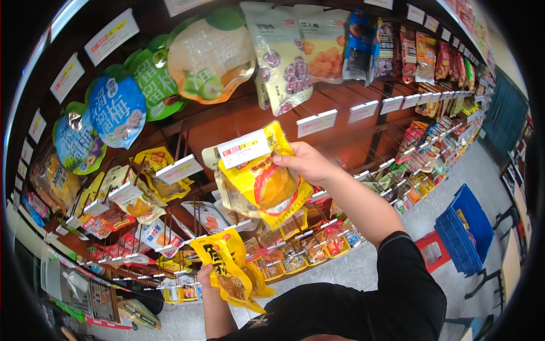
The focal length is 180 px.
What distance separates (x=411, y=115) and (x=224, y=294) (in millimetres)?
1206

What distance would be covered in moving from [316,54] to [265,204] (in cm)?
40.5

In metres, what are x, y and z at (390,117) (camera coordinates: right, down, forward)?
(0.605, -0.289, 0.697)

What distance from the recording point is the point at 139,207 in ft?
1.41

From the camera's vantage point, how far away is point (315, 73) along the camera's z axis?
42.5 centimetres

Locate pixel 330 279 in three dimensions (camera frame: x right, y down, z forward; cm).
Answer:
(51.1, 90.1, 125.8)

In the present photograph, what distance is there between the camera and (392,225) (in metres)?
0.30

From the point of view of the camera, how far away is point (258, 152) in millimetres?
296

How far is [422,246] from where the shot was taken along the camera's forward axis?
4.063 feet

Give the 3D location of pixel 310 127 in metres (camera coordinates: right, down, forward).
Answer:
(0.075, -0.089, 0.316)

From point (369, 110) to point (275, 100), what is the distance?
0.694ft

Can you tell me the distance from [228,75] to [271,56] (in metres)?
0.09

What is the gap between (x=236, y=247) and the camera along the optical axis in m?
0.36

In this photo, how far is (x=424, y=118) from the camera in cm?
78.4

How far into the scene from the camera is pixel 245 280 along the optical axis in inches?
12.42

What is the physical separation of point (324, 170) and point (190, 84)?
0.29 m

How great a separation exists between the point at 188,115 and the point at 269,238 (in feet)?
2.30

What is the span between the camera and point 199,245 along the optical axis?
39.1cm
